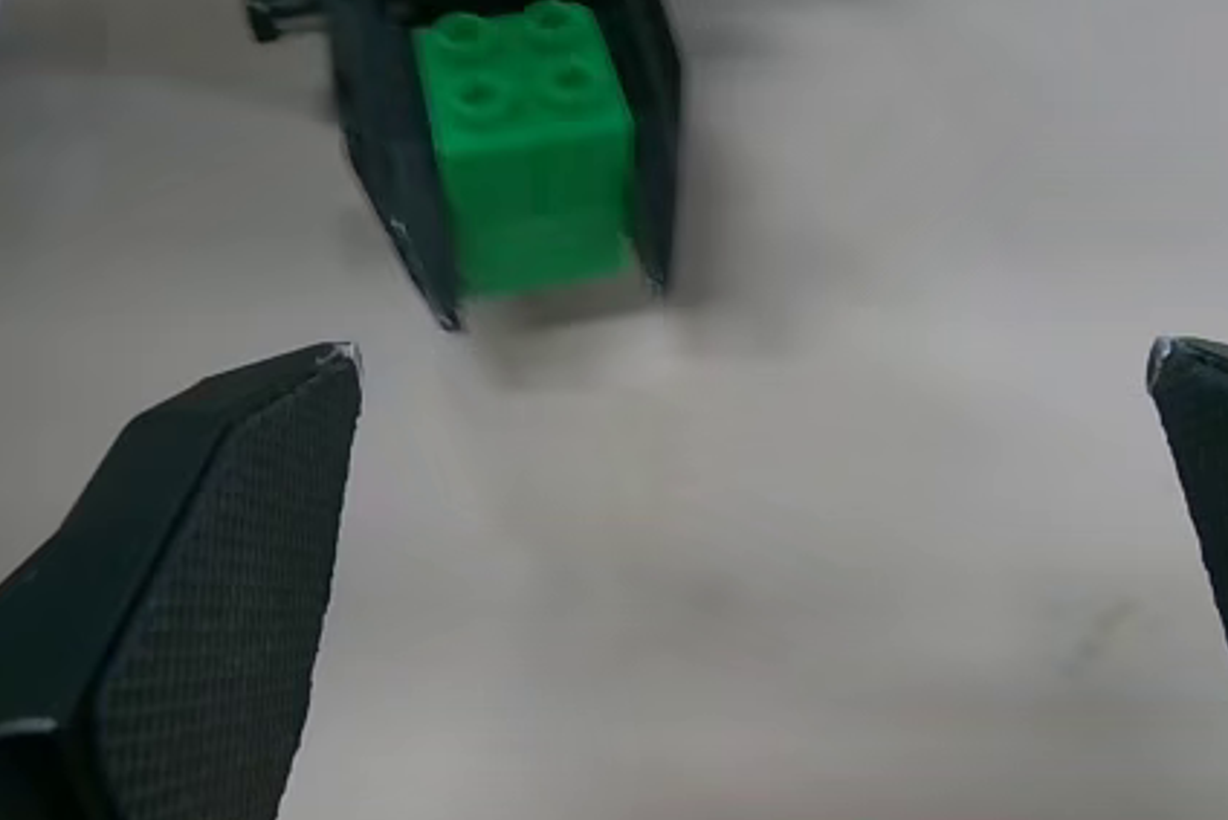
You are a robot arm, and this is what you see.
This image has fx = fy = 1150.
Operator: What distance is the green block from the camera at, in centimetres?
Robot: 18.6cm.
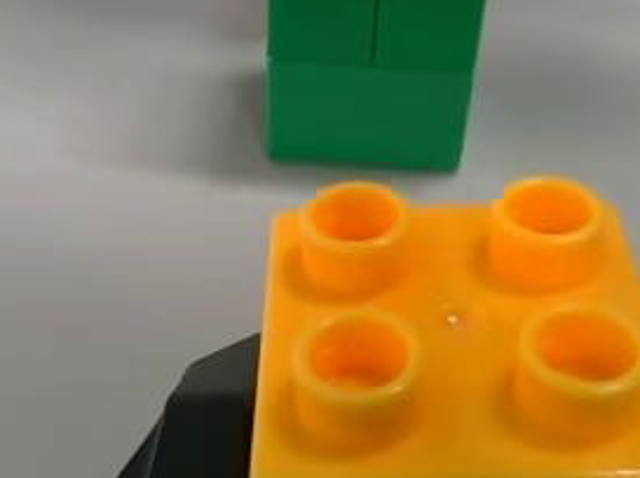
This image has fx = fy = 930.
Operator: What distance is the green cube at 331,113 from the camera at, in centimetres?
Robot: 14.0cm.
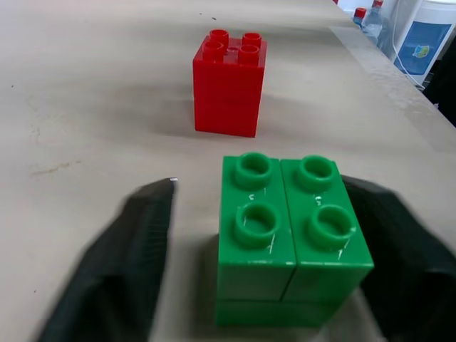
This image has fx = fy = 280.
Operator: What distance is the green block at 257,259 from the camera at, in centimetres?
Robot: 6.0cm.
